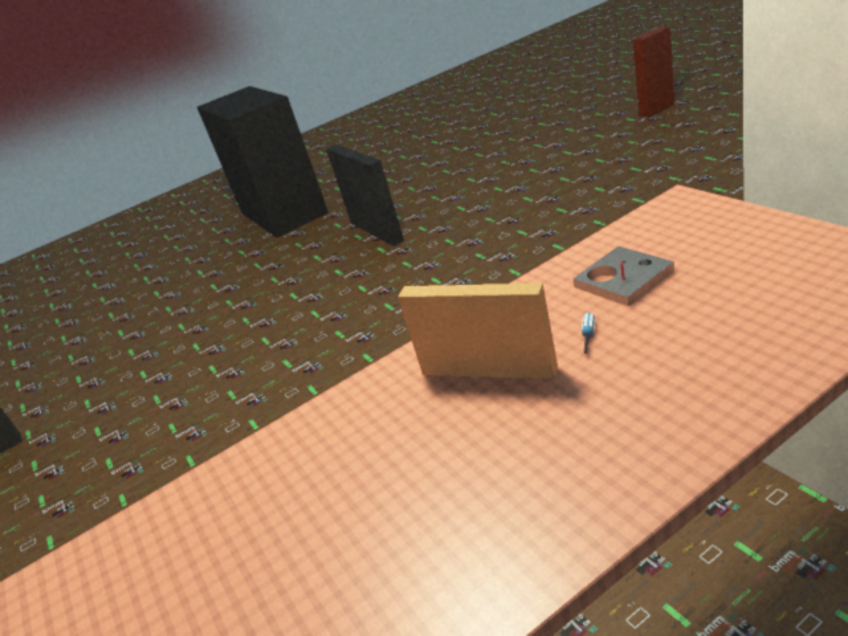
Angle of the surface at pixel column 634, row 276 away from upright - 90 deg
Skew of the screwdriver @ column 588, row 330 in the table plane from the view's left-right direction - 75 deg
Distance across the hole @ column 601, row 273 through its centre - 5 centimeters
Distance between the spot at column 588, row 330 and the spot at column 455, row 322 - 20 centimeters
